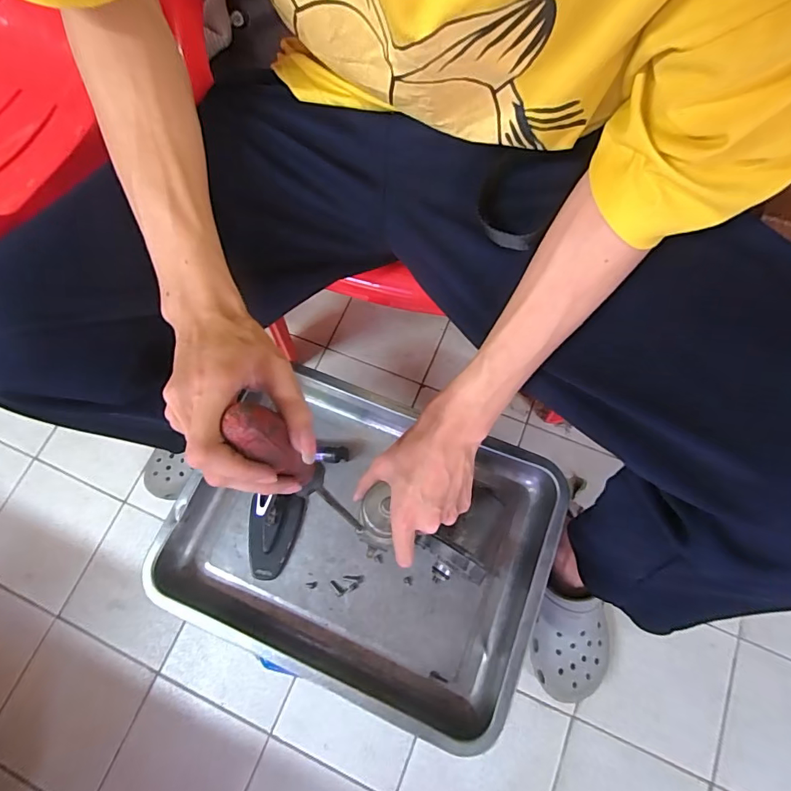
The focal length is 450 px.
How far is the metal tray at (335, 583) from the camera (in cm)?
50.0
